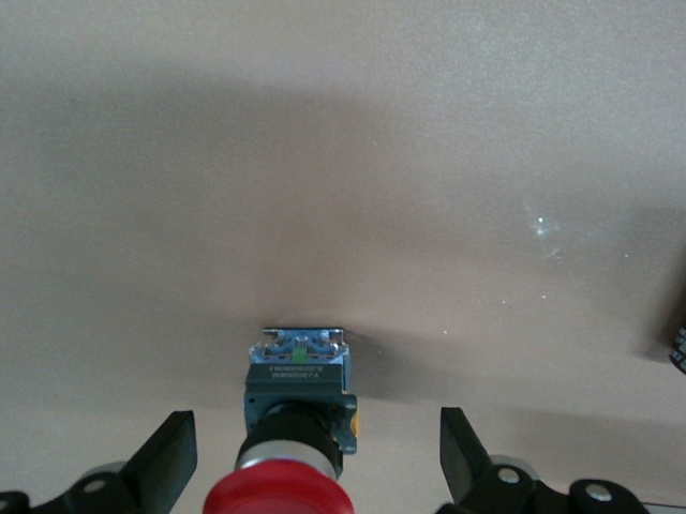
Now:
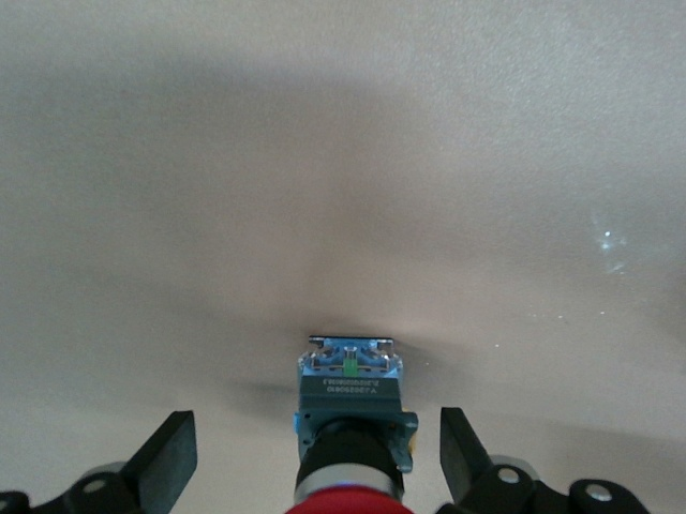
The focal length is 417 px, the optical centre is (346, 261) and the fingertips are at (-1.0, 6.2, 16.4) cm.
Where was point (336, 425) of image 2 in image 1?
[278, 407]
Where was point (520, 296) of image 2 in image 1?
[463, 282]
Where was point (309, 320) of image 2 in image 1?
[264, 313]
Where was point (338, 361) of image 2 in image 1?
[288, 350]
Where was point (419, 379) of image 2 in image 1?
[371, 367]
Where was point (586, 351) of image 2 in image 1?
[532, 335]
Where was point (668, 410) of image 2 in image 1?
[617, 391]
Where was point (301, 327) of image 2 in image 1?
[257, 319]
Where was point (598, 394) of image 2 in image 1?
[548, 377]
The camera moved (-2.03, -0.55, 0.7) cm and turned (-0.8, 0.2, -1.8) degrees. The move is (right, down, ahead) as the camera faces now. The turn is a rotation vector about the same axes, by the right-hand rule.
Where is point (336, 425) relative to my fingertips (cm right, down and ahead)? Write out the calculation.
In image 1: (278, 407)
Lens distortion: small
With the camera's turn undone = (278, 407) rotated by (0.8, -0.2, 1.8) degrees = (272, 398)
Parallax in x = 272 - 336 = -64 px
Pixels from centre = 272 - 346 = -74 px
Depth = (focal length · move right - pixels from centre · move ahead) / parallax = (417 · (-2.03) - (-74) · 0.7) / (-64) = (-846.51 - (-51.8)) / (-64) = -794.71 / (-64) = 12.4 cm
Right of the camera = (x - centre x) · depth / focal length = (336 - 346) · 12.4 / 417 = -0.3 cm
Down from the camera = (y - centre y) · depth / focal length = (425 - 261) · 12.4 / 417 = 4.9 cm
Offset = (right, down, depth) - fingertips = (-0.3, 4.9, 12.4) - (-1.0, 6.2, 16.4) = (0.7, -1.3, -4.0) cm
Is that point where the fingertips would close? maybe
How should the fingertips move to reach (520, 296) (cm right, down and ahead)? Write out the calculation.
In image 1: (463, 282)
Lens distortion: small
With the camera's turn undone = (463, 282) rotated by (0.8, -0.2, 1.8) degrees = (461, 280)
Parallax in x = 461 - 520 = -59 px
Pixels from centre = 461 - 346 = 115 px
Depth = (focal length · move right - pixels from centre · move ahead) / parallax = (417 · (-2.03) - 115 · 0.7) / (-59) = (-846.51 - 80.5) / (-59) = -927.01 / (-59) = 15.7 cm
Right of the camera = (x - centre x) · depth / focal length = (520 - 346) · 15.7 / 417 = 6.6 cm
Down from the camera = (y - centre y) · depth / focal length = (296 - 261) · 15.7 / 417 = 1.3 cm
Offset = (right, down, depth) - fingertips = (6.6, 1.3, 15.7) - (-1.0, 6.2, 16.4) = (7.6, -4.9, -0.7) cm
Is that point where the fingertips would close? no
